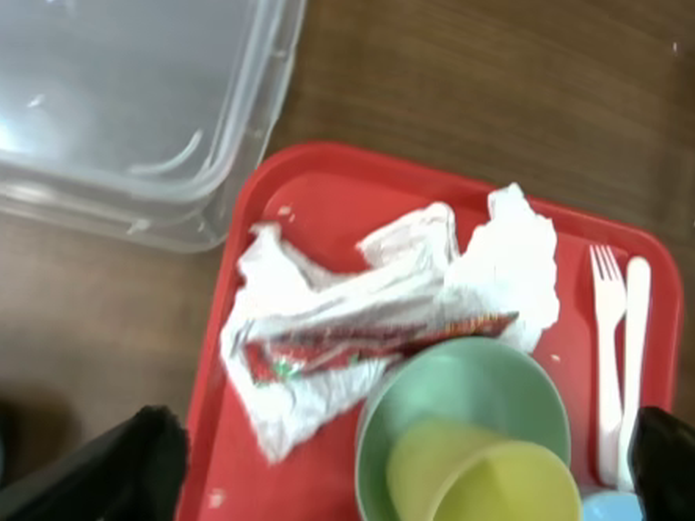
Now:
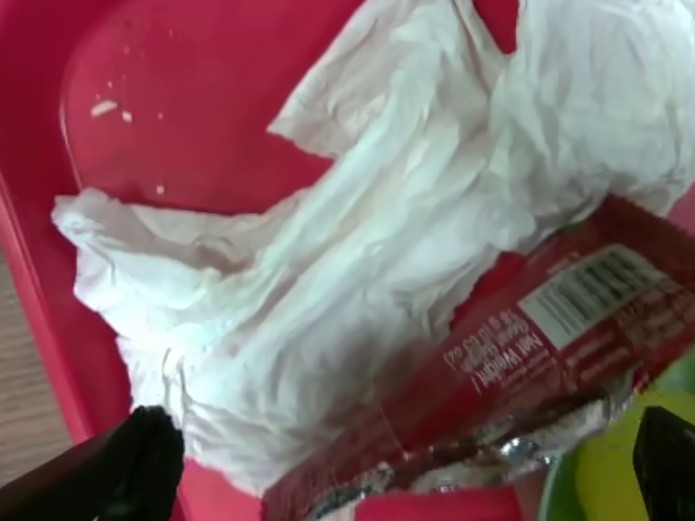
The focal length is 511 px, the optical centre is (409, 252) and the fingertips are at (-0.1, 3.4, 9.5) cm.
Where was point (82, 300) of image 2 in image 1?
[240, 265]
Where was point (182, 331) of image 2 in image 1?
[281, 301]
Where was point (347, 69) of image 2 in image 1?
[393, 236]
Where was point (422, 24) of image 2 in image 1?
[432, 231]
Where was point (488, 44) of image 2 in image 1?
[455, 248]
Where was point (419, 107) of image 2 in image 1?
[419, 263]
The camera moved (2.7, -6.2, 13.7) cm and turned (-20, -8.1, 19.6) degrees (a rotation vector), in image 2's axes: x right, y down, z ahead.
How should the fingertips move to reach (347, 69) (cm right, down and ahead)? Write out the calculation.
Match in image 1: (393, 236)
Lens distortion: small
Without the rotation = (393, 236) rotated by (20, 8.1, -19.6) degrees = (429, 45)
Disparity in x = 429 - 347 = 82 px
Pixels from centre = 429 - 409 = 20 px
Depth = (focal length · move right - pixels from centre · move ahead) / disparity = (511 · 2.7 - 20 · 13.7) / 82 = (1379.7 - 274) / 82 = 1105.7 / 82 = 13.5 cm
Right of the camera = (x - centre x) · depth / focal length = (347 - 409) · 13.5 / 511 = -1.6 cm
Down from the camera = (y - centre y) · depth / focal length = (69 - 252) · 13.5 / 511 = -4.8 cm
From the fingertips = (right, down, depth) - fingertips = (-1.6, -4.8, 13.5) - (-0.1, 3.4, 9.5) = (-1.5, -8.2, 4.0) cm
Between the fingers? no
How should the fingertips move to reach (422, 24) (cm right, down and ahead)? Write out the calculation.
Match in image 1: (432, 231)
Lens distortion: small
Without the rotation = (432, 231) rotated by (20, 8.1, -19.6) degrees = (468, 23)
Disparity in x = 468 - 422 = 46 px
Pixels from centre = 468 - 409 = 59 px
Depth = (focal length · move right - pixels from centre · move ahead) / disparity = (511 · 2.7 - 59 · 13.7) / 46 = (1379.7 - 808.3) / 46 = 571.4 / 46 = 12.4 cm
Right of the camera = (x - centre x) · depth / focal length = (422 - 409) · 12.4 / 511 = 0.3 cm
Down from the camera = (y - centre y) · depth / focal length = (24 - 252) · 12.4 / 511 = -5.5 cm
From the fingertips = (right, down, depth) - fingertips = (0.3, -5.5, 12.4) - (-0.1, 3.4, 9.5) = (0.4, -8.9, 2.9) cm
Between the fingers? no
